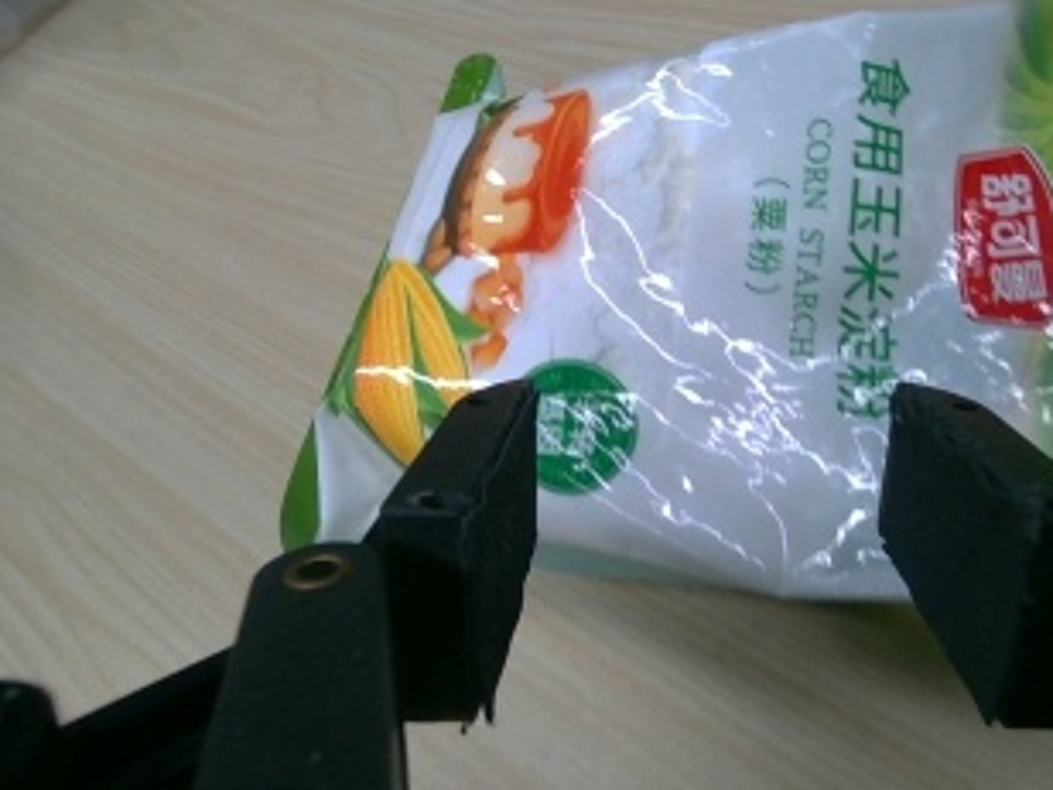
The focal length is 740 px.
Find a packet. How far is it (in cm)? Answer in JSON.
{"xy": [791, 217], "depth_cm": 14.2}
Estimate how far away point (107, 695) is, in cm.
18.1
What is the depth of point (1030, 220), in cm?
13.7
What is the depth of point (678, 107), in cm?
15.1
